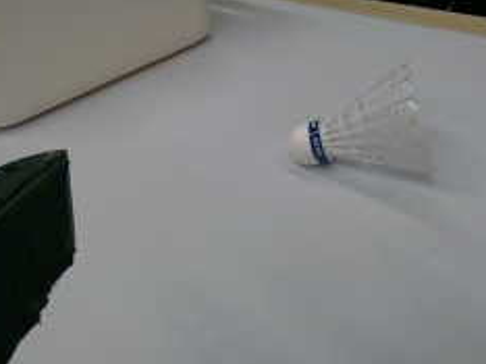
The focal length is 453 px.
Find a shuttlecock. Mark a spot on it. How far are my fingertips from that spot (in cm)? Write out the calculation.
Where the fingertips would meet: pixel (282, 157), depth ~ 11.2 cm
Shuttlecock: pixel (355, 132), depth ~ 24.4 cm
Ahead = object depth - fingertip depth = 24.4 - 11.2 = 13.2 cm
Right of the fingertips ~ 5.0 cm
Down from the fingertips ~ -0.6 cm
Total distance = sqrt(ahead**2 + right**2 + down**2) = sqrt(13.2**2 + 5.0**2 + (-0.6)**2) = 14.1 cm
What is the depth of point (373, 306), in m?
0.188
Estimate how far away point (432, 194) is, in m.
0.237
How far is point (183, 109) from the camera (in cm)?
35.4
